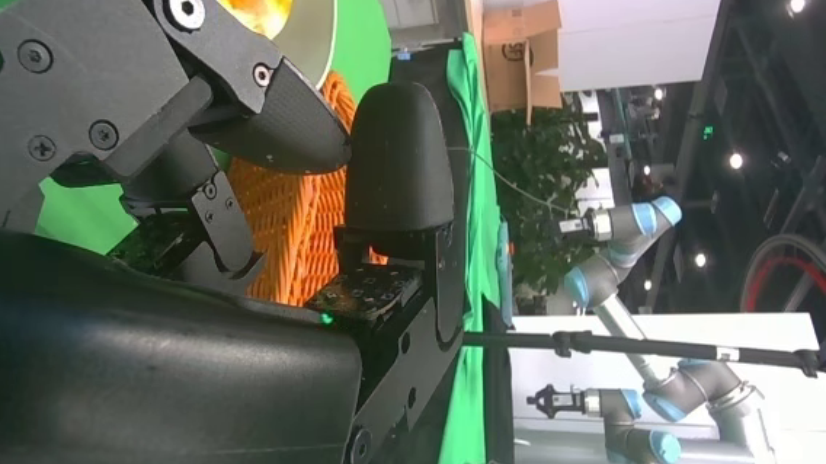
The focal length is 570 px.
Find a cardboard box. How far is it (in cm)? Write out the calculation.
Location: (516, 32)
Opposite edges: (521, 10), (523, 108)
Size in pixels = √((523 − 521)² + (108 − 10)²) = 98 px
True size ≈ 44.5 cm
Depth = focal length × true size / size in pixels = 570 × 44.5 / 98 = 258.8 cm
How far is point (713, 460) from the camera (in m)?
1.518
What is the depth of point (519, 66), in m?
2.516
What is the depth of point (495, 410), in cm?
124.0
